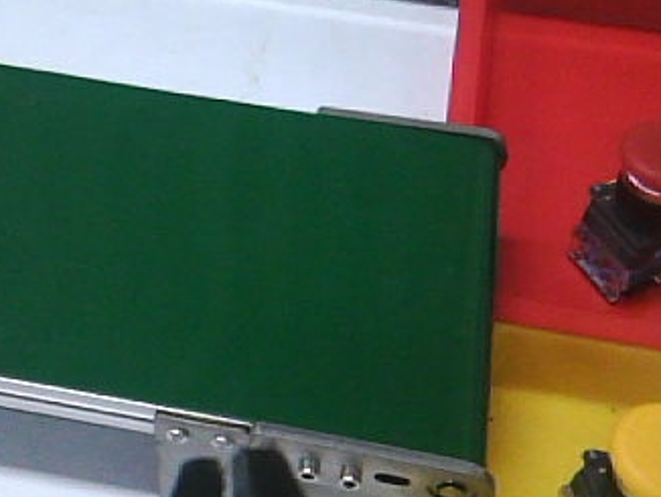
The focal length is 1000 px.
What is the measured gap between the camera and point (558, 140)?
52.1cm

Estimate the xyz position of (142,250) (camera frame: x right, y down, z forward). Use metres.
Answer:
(-0.070, 0.001, 0.368)

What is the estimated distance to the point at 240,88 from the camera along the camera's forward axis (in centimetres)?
52.4

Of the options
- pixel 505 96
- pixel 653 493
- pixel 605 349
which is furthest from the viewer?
pixel 505 96

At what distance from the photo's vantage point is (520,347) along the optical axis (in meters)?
0.416

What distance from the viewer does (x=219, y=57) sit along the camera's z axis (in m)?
0.537

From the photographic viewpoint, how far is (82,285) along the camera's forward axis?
0.356m

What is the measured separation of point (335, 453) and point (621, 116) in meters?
0.287

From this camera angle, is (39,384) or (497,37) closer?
(39,384)

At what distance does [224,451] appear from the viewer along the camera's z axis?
1.109 feet

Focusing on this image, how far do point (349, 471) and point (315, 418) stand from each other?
0.067ft

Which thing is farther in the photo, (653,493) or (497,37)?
(497,37)

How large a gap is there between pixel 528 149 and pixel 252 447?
248 mm

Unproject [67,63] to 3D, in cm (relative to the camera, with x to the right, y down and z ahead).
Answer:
(-14.0, -9.9, 52.5)

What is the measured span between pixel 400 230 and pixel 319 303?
47 mm

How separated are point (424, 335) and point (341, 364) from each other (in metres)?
0.032

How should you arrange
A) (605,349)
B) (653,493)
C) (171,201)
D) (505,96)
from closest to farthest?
(653,493) < (171,201) < (605,349) < (505,96)

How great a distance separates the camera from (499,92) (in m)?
0.538

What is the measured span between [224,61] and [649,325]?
25.6 centimetres

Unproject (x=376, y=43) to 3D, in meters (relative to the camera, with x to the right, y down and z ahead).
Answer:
(0.024, -0.112, 0.555)

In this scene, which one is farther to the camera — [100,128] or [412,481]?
[100,128]

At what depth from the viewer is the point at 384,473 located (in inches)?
13.02

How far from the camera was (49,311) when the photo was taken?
0.347m
